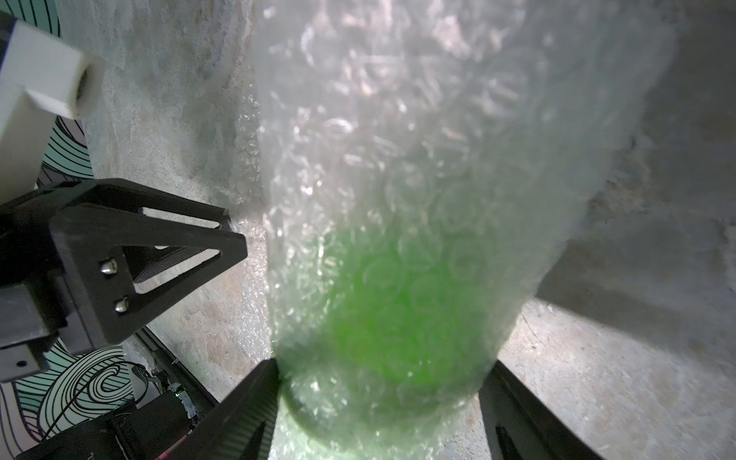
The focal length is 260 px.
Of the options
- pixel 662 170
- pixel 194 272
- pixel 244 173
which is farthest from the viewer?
pixel 244 173

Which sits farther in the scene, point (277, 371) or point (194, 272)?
point (194, 272)

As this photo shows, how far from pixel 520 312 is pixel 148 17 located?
14.09 inches

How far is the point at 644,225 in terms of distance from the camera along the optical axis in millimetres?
92

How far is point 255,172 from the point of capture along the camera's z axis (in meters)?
0.194

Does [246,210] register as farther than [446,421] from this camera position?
Yes

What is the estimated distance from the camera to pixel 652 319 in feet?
0.316

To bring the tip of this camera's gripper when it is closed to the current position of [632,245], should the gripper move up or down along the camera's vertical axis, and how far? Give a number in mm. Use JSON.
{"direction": "up", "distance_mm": 45}

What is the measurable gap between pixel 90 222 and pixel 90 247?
1.2 centimetres

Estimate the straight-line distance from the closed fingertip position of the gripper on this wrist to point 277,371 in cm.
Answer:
3.7

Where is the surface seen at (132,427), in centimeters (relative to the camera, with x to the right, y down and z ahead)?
(-29.7, 22.8, 31.6)

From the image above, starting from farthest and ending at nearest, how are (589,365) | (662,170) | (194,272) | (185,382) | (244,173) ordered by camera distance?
(185,382) → (244,173) → (194,272) → (589,365) → (662,170)

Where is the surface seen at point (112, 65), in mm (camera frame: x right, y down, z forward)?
(-294, -169, 288)

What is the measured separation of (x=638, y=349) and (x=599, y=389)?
23 millimetres

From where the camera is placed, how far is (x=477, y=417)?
143 millimetres

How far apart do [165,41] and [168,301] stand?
213mm

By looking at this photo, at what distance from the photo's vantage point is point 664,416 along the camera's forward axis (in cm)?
10.0

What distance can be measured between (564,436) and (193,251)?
0.655 feet

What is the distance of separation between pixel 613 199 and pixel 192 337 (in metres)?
0.422

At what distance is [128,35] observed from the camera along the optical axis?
254mm

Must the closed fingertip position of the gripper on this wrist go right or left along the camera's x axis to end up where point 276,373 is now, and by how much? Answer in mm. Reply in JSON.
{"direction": "left", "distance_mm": 37}

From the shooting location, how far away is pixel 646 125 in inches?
3.42

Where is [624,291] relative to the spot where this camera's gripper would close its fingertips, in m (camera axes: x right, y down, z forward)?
(0.095, -0.028, 0.004)

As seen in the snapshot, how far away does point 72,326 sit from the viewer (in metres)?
0.126

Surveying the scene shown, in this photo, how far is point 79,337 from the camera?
0.417 feet

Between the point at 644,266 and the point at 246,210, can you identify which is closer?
the point at 644,266

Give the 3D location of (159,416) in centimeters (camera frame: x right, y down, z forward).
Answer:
(-27.9, 22.8, 33.3)
